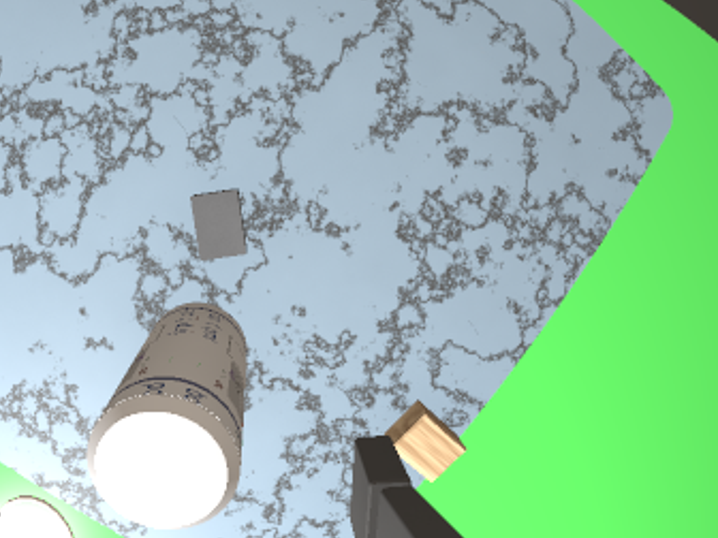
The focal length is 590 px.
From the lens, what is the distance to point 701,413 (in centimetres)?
37.6

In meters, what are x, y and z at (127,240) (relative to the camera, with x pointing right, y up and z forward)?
(-0.120, 0.016, 0.290)

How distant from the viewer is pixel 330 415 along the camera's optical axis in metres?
0.326

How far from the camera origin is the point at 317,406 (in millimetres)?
324

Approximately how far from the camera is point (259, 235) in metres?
0.301

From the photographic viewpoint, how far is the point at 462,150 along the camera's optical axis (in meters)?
0.311

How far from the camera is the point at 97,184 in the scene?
0.925ft

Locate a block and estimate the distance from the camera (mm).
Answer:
[219, 225], 281 mm

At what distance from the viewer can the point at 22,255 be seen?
281 millimetres

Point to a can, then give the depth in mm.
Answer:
(176, 423), 175 mm

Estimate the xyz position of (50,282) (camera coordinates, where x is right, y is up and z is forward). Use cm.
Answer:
(-16.5, -0.6, 28.6)

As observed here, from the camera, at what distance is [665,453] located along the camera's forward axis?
37.6 cm
